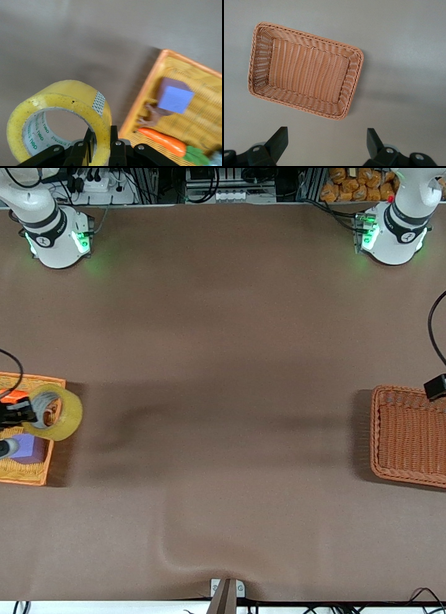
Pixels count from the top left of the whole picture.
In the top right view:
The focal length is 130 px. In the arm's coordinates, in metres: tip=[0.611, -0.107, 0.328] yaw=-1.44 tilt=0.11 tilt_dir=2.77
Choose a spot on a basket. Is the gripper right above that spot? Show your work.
Basket: at (306, 71)
Where the gripper would land: (337, 85)
Gap right in the picture ≈ -0.113 m
Gap up in the picture ≈ 0.052 m
Picture right, in the arm's axes = (cos(yaw), sin(yaw)) = (cos(-1.44), sin(-1.44)) = (0.130, -0.991)
Picture up, in the arm's axes = (-sin(yaw), cos(yaw)) = (0.991, 0.130)
Move = gap right × picture right + gap up × picture up = -0.113 × (0.130, -0.991) + 0.052 × (0.991, 0.130) = (0.037, 0.119) m
Target = tip + move = (0.611, -0.107) + (0.037, 0.119) = (0.648, 0.012) m
Length of the move = √(0.037² + 0.119²) = 0.125 m
Lined up (within 0.02 m)? 0.125 ≥ 0.02, so no
